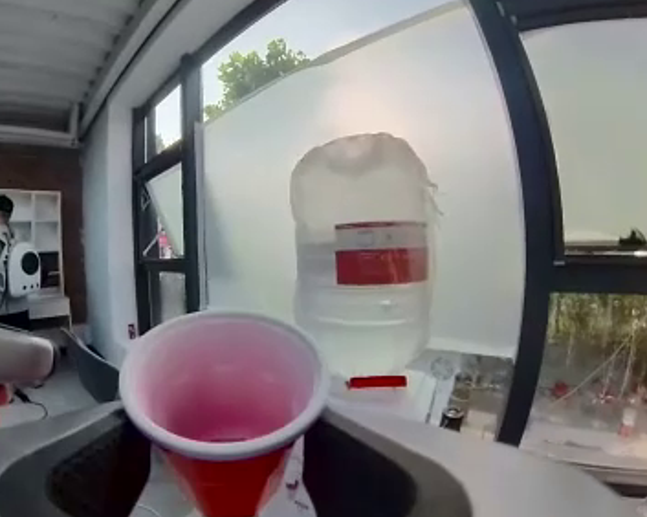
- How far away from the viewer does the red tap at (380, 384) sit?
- Roughly 48.1 centimetres.
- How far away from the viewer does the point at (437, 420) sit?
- Roughly 88.9 centimetres.
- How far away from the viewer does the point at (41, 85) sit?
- Roughly 148.9 centimetres.
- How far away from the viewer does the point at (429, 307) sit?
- Roughly 51.5 centimetres.
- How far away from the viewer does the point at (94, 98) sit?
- Roughly 184.0 centimetres.
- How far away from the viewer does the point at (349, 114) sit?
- Roughly 114.2 centimetres.
